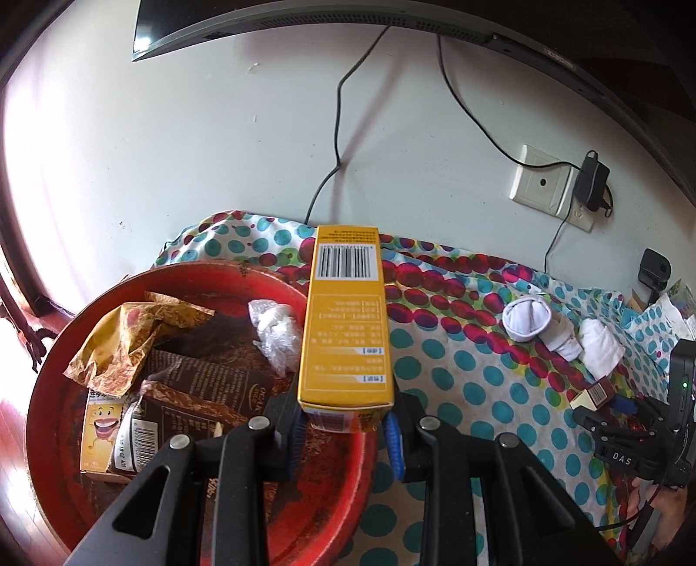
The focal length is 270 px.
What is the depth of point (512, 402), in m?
0.204
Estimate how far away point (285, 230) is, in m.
0.350
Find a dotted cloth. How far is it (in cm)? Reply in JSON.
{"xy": [486, 384], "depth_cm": 22.0}
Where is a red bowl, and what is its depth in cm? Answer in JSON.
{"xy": [315, 517], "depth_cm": 13.1}
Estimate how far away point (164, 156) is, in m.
0.333
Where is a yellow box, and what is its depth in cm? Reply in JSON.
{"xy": [346, 385], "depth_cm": 8.0}
